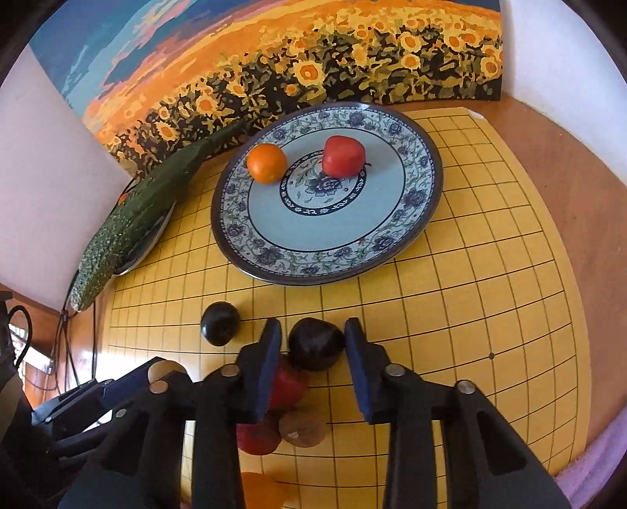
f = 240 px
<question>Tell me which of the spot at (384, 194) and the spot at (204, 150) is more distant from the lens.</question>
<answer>The spot at (204, 150).</answer>
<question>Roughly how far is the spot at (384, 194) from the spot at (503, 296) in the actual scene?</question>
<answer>Approx. 10.3 centimeters.</answer>
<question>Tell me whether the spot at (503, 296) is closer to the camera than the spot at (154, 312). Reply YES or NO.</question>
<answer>YES.</answer>
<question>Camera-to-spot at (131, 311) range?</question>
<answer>Approx. 19.7 centimeters.</answer>
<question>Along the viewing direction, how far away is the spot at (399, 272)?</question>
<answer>Approx. 13.6 centimeters.</answer>
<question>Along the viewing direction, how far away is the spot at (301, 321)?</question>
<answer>Approx. 12.2 centimeters.</answer>
